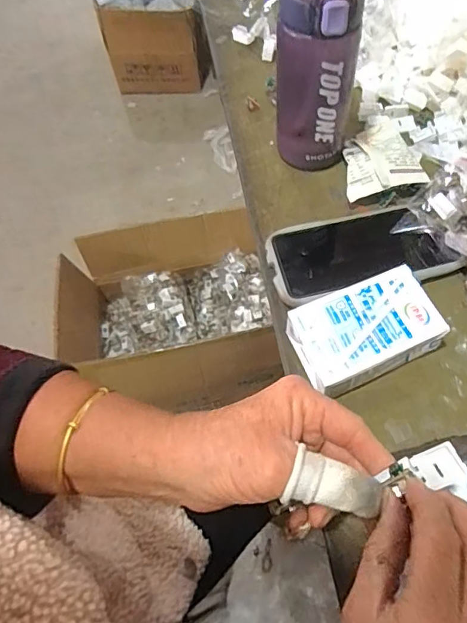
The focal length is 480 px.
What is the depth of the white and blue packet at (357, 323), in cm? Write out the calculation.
Edges: (300, 362), (430, 299)
True size ≈ 11.3 cm
Size in pixels = √((430 - 300)² + (362 - 299)²) = 144 px
Depth = focal length · true size / size in pixels = 480 · 11.3 / 144 = 37.7 cm
